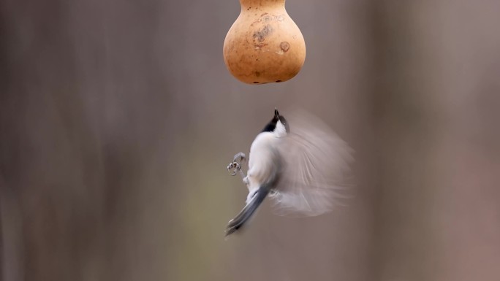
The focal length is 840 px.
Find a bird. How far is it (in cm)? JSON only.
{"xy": [292, 168], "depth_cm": 70.6}
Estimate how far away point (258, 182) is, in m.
0.74
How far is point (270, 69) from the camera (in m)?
0.63
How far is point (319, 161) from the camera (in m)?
0.69
